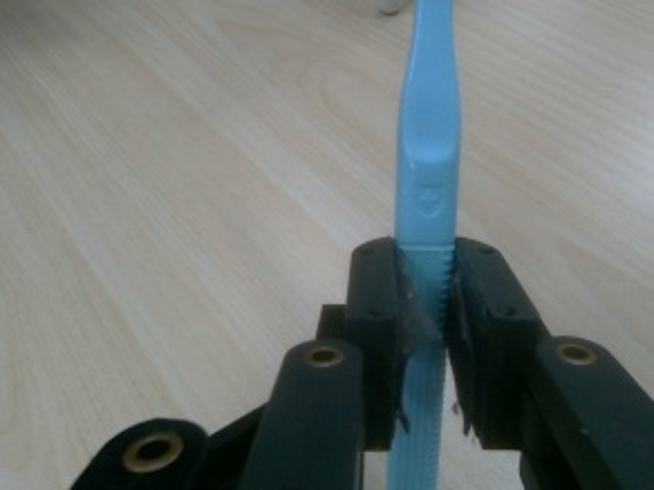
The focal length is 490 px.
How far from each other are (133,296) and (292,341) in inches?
2.63

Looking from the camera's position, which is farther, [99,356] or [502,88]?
[502,88]

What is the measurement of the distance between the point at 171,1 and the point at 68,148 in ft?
0.435

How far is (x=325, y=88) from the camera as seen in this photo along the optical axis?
0.838 ft

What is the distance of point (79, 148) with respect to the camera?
0.814ft

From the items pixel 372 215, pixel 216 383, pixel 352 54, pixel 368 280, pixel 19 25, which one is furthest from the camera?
pixel 19 25

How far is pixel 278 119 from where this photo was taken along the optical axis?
246 mm

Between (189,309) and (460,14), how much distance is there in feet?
0.750

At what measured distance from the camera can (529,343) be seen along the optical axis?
70 mm

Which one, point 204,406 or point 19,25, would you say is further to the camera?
point 19,25

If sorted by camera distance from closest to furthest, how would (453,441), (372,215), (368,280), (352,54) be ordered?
(368,280) → (453,441) → (372,215) → (352,54)

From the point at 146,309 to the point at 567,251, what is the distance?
164 millimetres

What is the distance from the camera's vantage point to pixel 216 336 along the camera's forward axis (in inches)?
7.17

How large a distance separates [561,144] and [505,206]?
48mm

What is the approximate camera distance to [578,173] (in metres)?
0.204

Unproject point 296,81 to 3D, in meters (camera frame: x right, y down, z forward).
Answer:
(-0.015, -0.087, 0.261)

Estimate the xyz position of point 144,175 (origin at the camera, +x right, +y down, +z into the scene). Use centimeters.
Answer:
(-8.3, -3.2, 23.3)

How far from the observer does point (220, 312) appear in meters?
0.187

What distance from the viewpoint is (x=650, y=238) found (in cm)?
18.1

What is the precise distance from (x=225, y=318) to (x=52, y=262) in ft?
0.263

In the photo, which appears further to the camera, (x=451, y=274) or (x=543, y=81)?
(x=543, y=81)

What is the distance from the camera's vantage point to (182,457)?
2.28 inches

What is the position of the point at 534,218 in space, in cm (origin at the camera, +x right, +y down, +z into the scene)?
(8.6, -1.1, 19.4)
